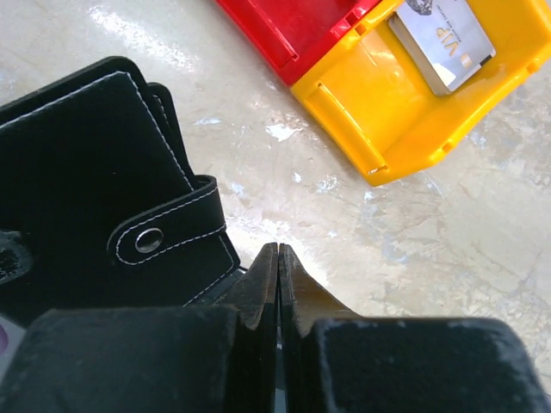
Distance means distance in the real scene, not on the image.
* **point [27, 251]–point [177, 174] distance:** 5 cm
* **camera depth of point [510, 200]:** 37 cm
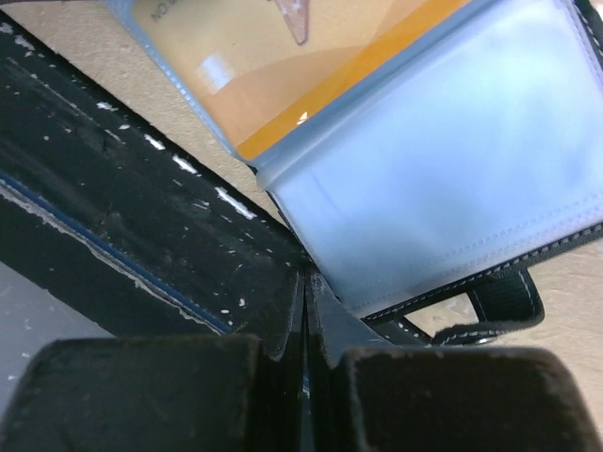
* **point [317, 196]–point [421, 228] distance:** 3 cm
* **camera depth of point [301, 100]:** 11 cm
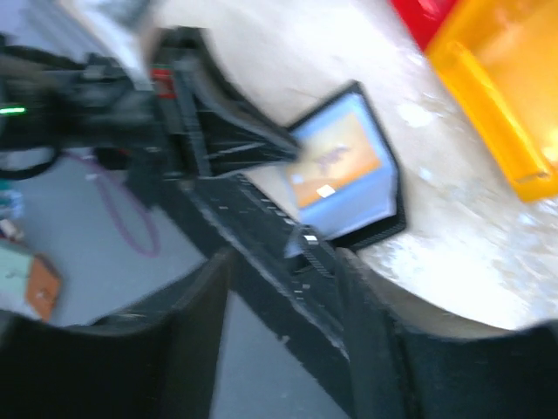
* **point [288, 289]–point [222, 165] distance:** 14 cm
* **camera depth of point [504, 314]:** 26 cm
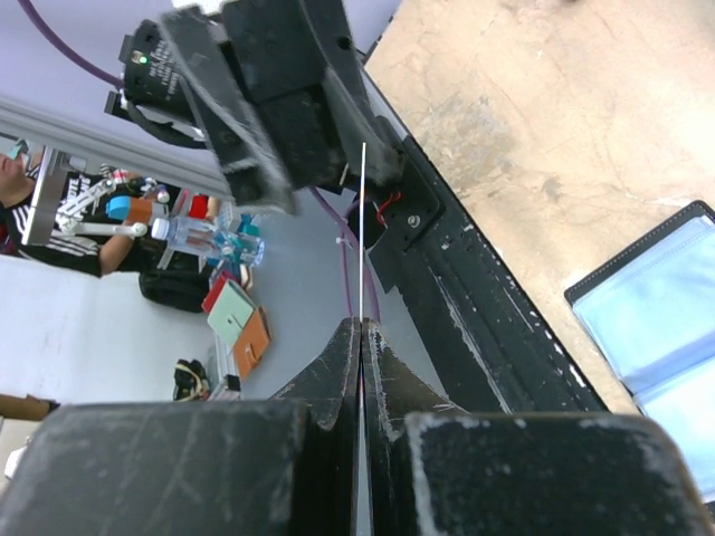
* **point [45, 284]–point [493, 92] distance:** 284 cm
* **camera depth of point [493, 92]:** 43 cm
